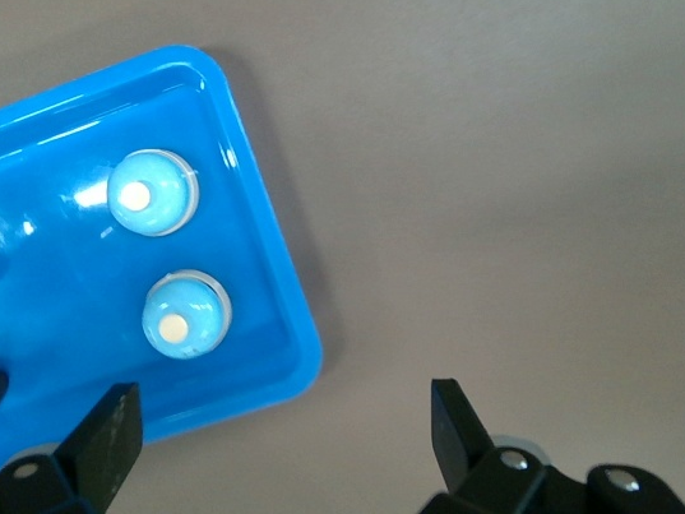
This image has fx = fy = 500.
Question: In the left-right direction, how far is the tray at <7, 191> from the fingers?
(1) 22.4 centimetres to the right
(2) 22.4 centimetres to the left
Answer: (2) 22.4 centimetres to the left

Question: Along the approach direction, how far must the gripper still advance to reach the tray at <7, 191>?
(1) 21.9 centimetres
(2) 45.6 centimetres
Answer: (1) 21.9 centimetres

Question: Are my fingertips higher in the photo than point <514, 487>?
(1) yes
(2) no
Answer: (1) yes

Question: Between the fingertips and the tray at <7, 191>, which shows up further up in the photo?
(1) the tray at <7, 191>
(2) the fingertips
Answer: (1) the tray at <7, 191>

